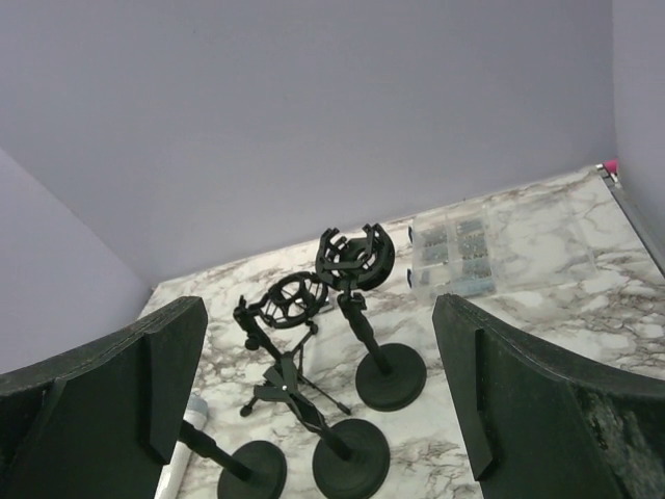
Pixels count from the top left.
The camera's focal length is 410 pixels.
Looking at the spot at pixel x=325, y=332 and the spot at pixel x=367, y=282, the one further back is the spot at pixel x=325, y=332.
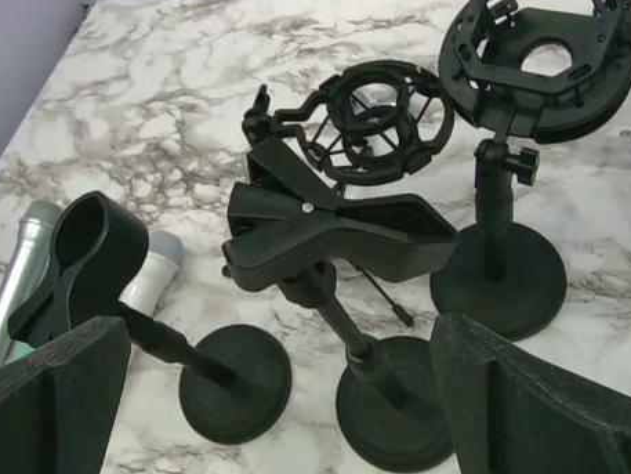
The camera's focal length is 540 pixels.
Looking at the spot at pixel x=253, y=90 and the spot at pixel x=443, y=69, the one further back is the spot at pixel x=253, y=90.
